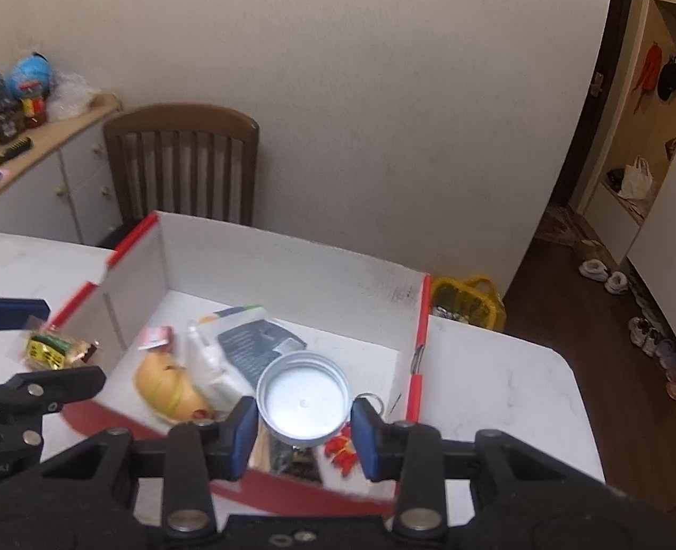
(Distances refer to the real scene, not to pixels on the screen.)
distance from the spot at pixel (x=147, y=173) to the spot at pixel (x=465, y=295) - 108.7 cm.
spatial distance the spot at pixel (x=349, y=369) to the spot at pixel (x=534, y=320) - 159.5 cm.
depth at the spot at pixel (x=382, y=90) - 94.5 cm.
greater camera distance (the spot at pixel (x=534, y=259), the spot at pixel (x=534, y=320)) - The spot at pixel (x=534, y=259).
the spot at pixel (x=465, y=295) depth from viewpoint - 129.3 cm.
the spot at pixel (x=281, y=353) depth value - 33.6 cm.
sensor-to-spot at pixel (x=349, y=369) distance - 39.4 cm.
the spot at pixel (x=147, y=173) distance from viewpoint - 105.5 cm.
